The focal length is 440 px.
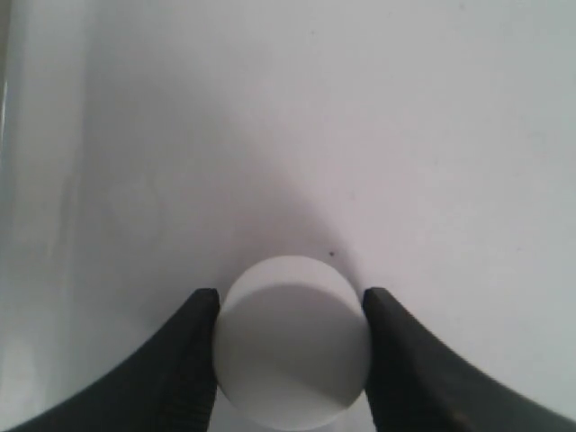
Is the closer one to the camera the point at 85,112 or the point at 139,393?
the point at 139,393

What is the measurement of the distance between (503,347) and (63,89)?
0.14m

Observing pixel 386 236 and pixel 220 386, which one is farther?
pixel 386 236

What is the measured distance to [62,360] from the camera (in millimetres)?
128

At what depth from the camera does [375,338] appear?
0.292 feet

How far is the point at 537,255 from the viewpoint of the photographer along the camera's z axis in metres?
0.12

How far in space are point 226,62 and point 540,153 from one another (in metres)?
0.09

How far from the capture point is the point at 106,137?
130mm

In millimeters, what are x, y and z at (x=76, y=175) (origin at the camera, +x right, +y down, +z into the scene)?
(-61, -7, 130)

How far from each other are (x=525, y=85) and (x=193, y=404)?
120 millimetres

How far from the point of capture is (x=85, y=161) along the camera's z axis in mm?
130

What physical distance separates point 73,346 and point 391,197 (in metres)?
0.10

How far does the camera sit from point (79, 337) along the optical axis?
0.421ft

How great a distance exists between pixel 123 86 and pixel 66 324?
2.78 inches

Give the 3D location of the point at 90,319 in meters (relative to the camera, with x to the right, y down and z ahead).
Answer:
(-0.056, 0.035, 0.129)

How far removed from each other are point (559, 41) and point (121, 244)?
0.453 ft

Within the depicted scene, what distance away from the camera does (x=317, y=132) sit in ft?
0.42

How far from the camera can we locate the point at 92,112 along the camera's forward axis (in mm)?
130

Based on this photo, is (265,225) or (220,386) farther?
(265,225)

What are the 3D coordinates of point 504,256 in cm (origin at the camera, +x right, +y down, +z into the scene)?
(6.1, 1.6, 12.6)

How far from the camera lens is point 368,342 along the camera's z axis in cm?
8.8
